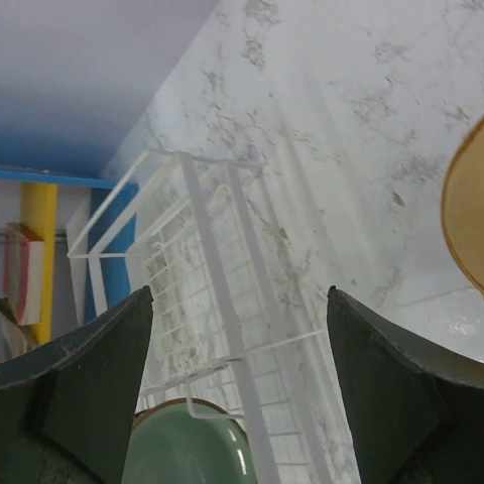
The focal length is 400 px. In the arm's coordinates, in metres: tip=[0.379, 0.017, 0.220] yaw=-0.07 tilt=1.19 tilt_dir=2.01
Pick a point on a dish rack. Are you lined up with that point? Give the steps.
Dish rack: pixel (242, 352)
Where the gripper would land, going straight down: (461, 285)
Error right in the image ~ -0.122 m
Error up in the image ~ -0.051 m
Image right, in the arm's axes = (cos(yaw), sin(yaw)) = (cos(-0.07), sin(-0.07)) = (0.998, -0.070)
Image up, in the arm's axes = (-sin(yaw), cos(yaw)) = (0.070, 0.998)
Move = error right * image right + error up * image up = -0.122 * (0.998, -0.070) + (-0.051) * (0.070, 0.998) = (-0.125, -0.042) m
New position = tip + move = (0.379, 0.017) + (-0.125, -0.042) = (0.254, -0.025) m
Length of the move = sqrt((-0.125)**2 + (-0.042)**2) = 0.132 m
Lined up (within 0.02 m)? 0.132 >= 0.02, so no
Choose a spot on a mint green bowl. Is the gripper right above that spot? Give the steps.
Mint green bowl: pixel (177, 448)
Where the gripper would land, going straight down: (461, 285)
Error right in the image ~ -0.136 m
Error up in the image ~ -0.114 m
Image right, in the arm's axes = (cos(yaw), sin(yaw)) = (cos(-0.07), sin(-0.07)) = (0.998, -0.070)
Image up, in the arm's axes = (-sin(yaw), cos(yaw)) = (0.070, 0.998)
Move = error right * image right + error up * image up = -0.136 * (0.998, -0.070) + (-0.114) * (0.070, 0.998) = (-0.144, -0.104) m
New position = tip + move = (0.379, 0.017) + (-0.144, -0.104) = (0.235, -0.087) m
Length of the move = sqrt((-0.144)**2 + (-0.104)**2) = 0.178 m
Lined up (within 0.02 m)? 0.178 >= 0.02, so no
